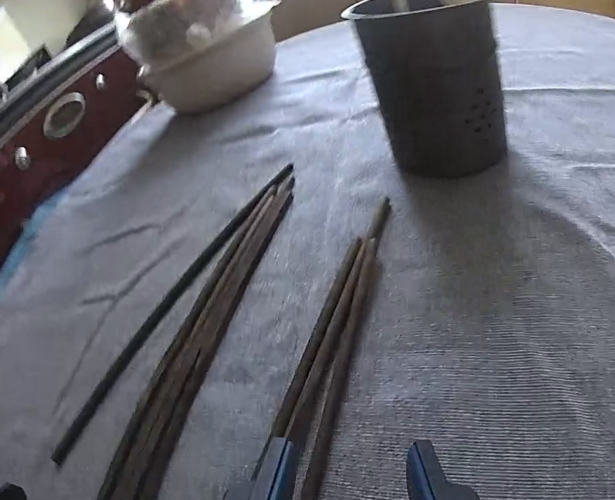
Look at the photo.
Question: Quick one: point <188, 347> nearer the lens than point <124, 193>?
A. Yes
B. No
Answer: A.

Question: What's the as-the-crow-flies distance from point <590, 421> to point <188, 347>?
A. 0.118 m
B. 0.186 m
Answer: B.

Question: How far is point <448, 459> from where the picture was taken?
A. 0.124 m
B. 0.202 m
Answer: A.

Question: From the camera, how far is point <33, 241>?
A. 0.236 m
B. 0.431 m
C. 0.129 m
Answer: B.

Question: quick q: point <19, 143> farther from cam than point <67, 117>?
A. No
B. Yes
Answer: A.

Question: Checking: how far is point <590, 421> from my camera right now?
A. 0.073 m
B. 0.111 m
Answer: B.

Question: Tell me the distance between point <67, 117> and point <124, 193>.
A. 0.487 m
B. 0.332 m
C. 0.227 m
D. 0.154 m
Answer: B.

